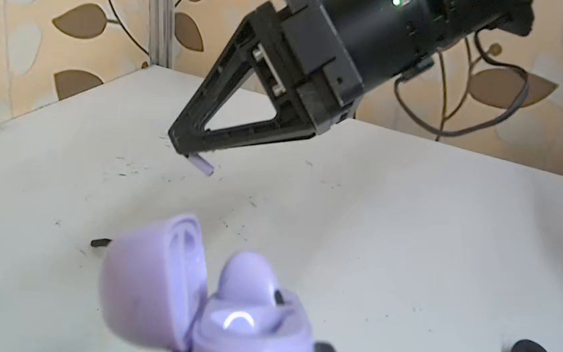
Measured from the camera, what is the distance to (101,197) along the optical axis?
1.524 ft

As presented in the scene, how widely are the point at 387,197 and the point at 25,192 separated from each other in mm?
393

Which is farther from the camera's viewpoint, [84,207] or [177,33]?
[177,33]

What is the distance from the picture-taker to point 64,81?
68.8 centimetres

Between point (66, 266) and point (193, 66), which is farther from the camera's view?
point (193, 66)

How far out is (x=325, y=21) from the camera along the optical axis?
19.9 cm

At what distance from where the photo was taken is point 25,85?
0.625 m

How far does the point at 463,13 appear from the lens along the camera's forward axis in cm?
22.3

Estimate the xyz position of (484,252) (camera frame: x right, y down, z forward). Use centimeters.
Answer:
(19.5, 6.6, 46.3)

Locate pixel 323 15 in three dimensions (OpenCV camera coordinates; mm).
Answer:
(19, -69, 199)

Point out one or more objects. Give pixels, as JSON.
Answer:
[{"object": "seated earbud", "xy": [247, 289]}]

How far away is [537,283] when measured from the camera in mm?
435

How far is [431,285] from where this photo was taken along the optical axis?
0.418 metres

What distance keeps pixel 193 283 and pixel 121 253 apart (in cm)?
1.5

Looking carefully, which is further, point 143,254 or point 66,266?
point 66,266

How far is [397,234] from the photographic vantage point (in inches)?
18.56

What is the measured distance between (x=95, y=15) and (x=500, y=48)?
63.1 centimetres

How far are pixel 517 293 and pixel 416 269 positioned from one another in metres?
0.085
